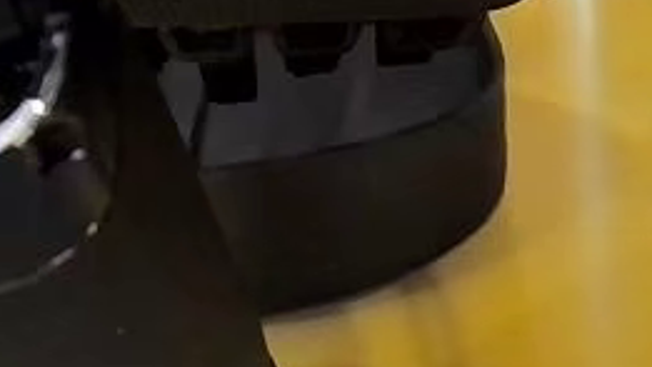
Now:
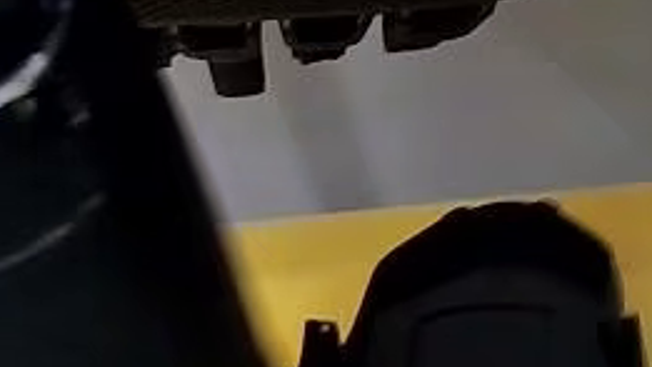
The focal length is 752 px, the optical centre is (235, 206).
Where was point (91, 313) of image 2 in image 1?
on the gripper
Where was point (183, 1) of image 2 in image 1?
on the gripper
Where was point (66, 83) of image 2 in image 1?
on the gripper
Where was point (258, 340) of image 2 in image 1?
on the gripper
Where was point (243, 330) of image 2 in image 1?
on the gripper
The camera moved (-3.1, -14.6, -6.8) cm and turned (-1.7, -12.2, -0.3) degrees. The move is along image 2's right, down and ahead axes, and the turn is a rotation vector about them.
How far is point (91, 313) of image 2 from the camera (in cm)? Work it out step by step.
In image 1: it moves with the camera, so can't triangulate
Estimated depth ≈ 6.2 cm
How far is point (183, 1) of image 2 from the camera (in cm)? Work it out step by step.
In image 1: it moves with the camera, so can't triangulate
Estimated depth ≈ 7.6 cm
